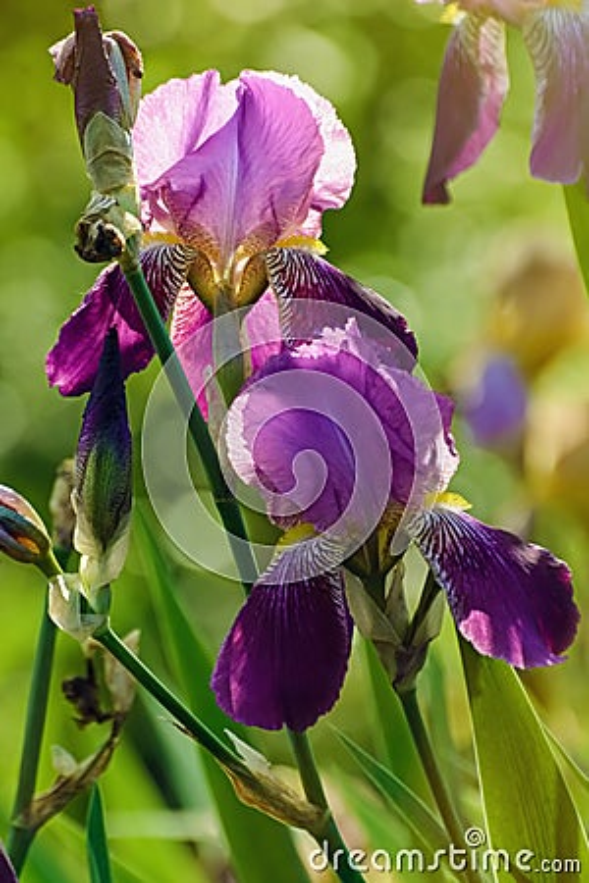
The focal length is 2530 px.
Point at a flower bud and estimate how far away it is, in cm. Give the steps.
Pixel: (103, 475)
Opposite edges: (91, 601), (110, 330)
Span in pixels = sqrt((110 - 91)**2 + (601 - 330)**2) = 272 px
Real span ~ 7.4 cm
Distance from the camera = focal length * real span / span in pixels = 2530 * 7.4 / 272 = 68.8 cm
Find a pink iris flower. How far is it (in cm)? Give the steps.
Pixel: (213, 208)
Opposite edges: (63, 393), (307, 87)
Span in pixels = sqrt((307 - 63)**2 + (393 - 87)**2) = 391 px
Real span ~ 12.1 cm
Distance from the camera = focal length * real span / span in pixels = 2530 * 12.1 / 391 = 78.3 cm
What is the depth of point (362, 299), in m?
0.76
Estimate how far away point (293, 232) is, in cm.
78.7
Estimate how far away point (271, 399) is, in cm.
71.8
